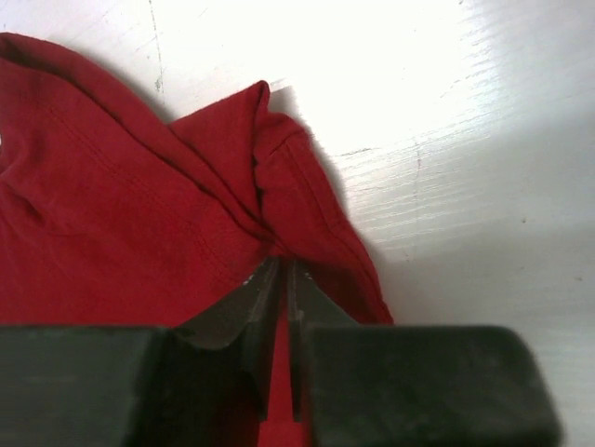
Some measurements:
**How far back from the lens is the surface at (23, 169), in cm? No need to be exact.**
19cm

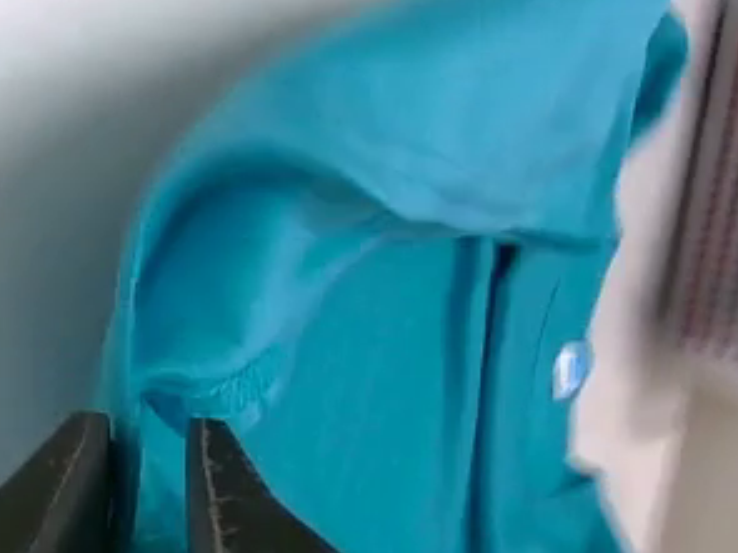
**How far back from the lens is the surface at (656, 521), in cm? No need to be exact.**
87cm

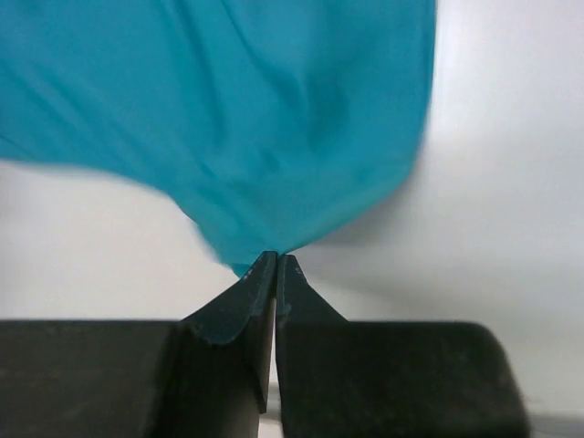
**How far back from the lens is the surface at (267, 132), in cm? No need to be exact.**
26cm

